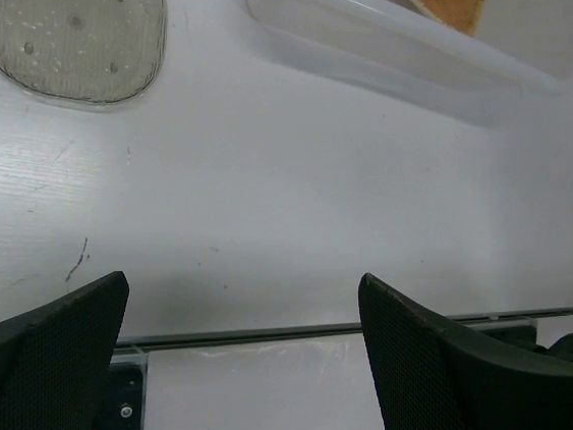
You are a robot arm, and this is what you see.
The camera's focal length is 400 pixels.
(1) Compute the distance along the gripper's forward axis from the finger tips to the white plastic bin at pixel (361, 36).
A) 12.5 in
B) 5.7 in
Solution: A
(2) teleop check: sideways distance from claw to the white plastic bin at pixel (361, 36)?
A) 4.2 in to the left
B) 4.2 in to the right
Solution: B
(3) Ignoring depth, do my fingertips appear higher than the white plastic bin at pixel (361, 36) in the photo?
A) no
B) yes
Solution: A
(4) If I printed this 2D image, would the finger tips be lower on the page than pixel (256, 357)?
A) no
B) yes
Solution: A
